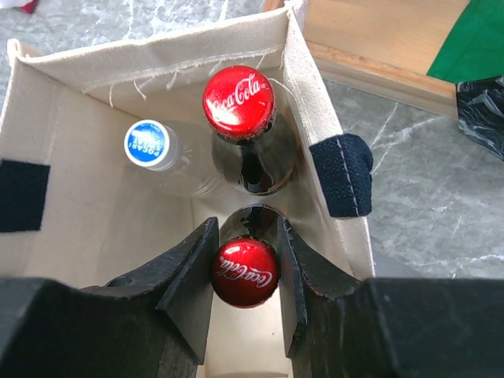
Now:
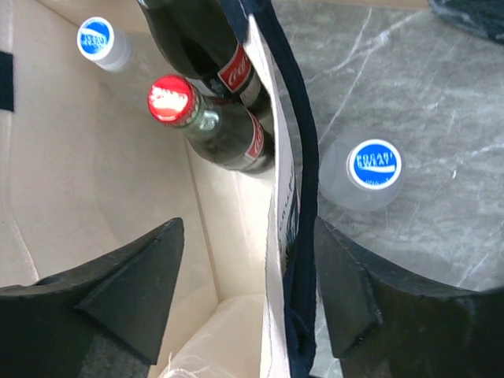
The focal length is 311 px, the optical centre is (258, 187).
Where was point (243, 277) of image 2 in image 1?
[235, 354]
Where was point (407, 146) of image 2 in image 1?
[414, 243]
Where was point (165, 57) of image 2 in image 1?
[218, 168]
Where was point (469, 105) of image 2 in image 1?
[474, 213]
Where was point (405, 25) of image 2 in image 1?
[427, 126]
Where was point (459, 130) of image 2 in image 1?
[463, 235]
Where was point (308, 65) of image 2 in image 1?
hidden
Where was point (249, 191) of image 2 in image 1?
hidden
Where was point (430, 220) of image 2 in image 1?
hidden
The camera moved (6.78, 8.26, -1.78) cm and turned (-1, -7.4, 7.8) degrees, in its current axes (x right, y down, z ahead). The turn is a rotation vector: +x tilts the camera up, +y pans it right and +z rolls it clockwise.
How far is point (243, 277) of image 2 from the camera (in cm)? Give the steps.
In image 1: (235, 354)
Lens distortion: small
With the camera's turn undone = (235, 354) rotated by (1, 7.4, -7.8) degrees = (298, 346)
Shift in y = 346 - 277 = 69 px
Pixels from centre = 346 - 187 = 159 px
Depth = (focal length × move down - pixels from centre × move ahead) / shift = (311 × 8.26 - 159 × (-1.78)) / 69 = (2568.86 - (-283.02)) / 69 = 2851.88 / 69 = 41.3 cm
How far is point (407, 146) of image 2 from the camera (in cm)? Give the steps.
In image 1: (414, 243)
Lens distortion: small
With the camera's turn undone = (414, 243) rotated by (1, 7.4, -7.8) degrees = (474, 215)
Shift in y = 215 - 146 = 69 px
Pixels from centre = 215 - 187 = 28 px
Depth = (focal length × move down - pixels from centre × move ahead) / shift = (311 × 8.26 - 28 × (-1.78)) / 69 = (2568.86 - (-49.84)) / 69 = 2618.7 / 69 = 38.0 cm
